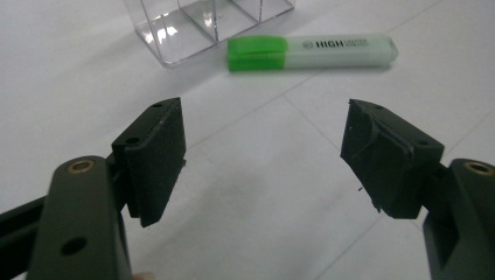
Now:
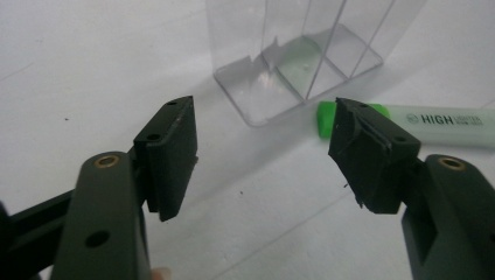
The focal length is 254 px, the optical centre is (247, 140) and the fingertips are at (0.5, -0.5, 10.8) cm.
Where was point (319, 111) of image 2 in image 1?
[228, 49]
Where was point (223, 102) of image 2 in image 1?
[143, 51]
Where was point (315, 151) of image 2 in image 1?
[226, 82]
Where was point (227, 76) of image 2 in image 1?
[147, 30]
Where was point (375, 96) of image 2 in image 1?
[282, 34]
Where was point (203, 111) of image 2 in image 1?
[124, 60]
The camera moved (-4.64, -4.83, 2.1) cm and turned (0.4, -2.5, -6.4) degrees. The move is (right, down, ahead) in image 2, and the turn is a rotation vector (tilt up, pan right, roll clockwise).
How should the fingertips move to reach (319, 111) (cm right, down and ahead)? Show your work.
In image 1: (228, 49)
Lens distortion: small
Without the rotation = (228, 49) rotated by (-0.4, 2.5, 6.4) degrees = (249, 50)
Shift in x = 249 - 319 = -70 px
Pixels from centre = 249 - 247 = 2 px
Depth = (focal length * move right - pixels from centre * move ahead) / shift = (254 * (-4.64) - 2 * 2.1) / (-70) = (-1178.56 - 4.2) / (-70) = -1182.76 / (-70) = 16.9 cm
Right of the camera = (x - centre x) * depth / focal length = (319 - 247) * 16.9 / 254 = 4.8 cm
Down from the camera = (y - centre y) * depth / focal length = (111 - 140) * 16.9 / 254 = -1.9 cm
Offset = (right, down, depth) - fingertips = (4.8, -1.9, 16.9) - (0.5, -0.5, 10.8) = (4.3, -1.4, 6.1) cm
Between the fingers? no
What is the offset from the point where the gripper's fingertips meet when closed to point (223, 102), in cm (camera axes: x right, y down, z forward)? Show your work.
In image 1: (143, 51)
Lens distortion: small
Without the rotation = (143, 51) rotated by (-0.4, 2.5, 6.4) degrees = (166, 44)
Shift in y = 44 - 102 = -58 px
Pixels from centre = 44 - 140 = -96 px
Depth = (focal length * move down - pixels from centre * move ahead) / shift = (254 * (-4.83) - (-96) * 2.1) / (-58) = (-1226.82 - (-201.6)) / (-58) = -1025.22 / (-58) = 17.7 cm
Right of the camera = (x - centre x) * depth / focal length = (223 - 247) * 17.7 / 254 = -1.7 cm
Down from the camera = (y - centre y) * depth / focal length = (102 - 140) * 17.7 / 254 = -2.6 cm
Offset = (right, down, depth) - fingertips = (-1.7, -2.6, 17.7) - (0.5, -0.5, 10.8) = (-2.2, -2.1, 6.9) cm
Between the fingers? no
